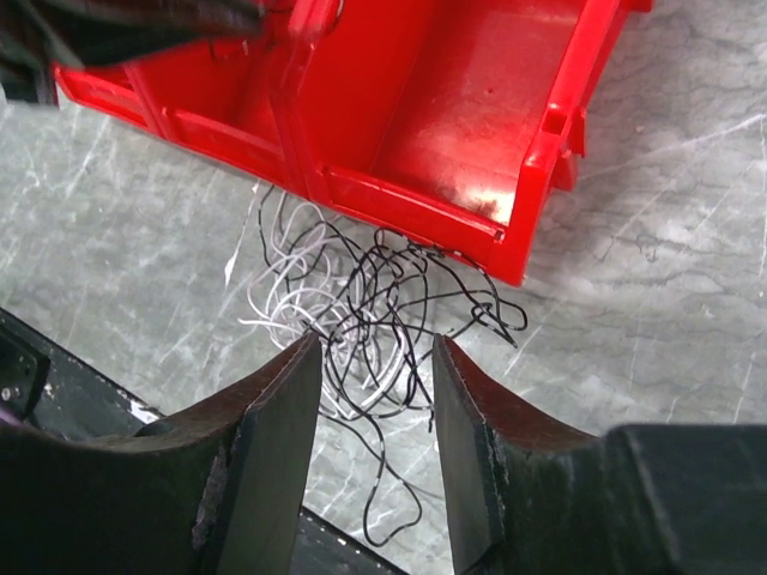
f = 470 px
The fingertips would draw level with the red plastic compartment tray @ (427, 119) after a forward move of 15.6 centimeters.
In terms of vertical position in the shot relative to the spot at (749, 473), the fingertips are further up.
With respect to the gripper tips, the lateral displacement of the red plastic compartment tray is 2.3 centimeters to the right.
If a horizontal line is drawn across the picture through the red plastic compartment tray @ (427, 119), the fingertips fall below it.
